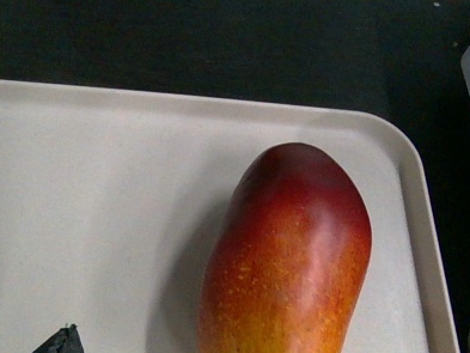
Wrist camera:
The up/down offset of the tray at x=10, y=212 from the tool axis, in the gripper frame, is 42 mm down.
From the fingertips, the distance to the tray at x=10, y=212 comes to 175 mm.
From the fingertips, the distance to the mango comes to 72 mm.
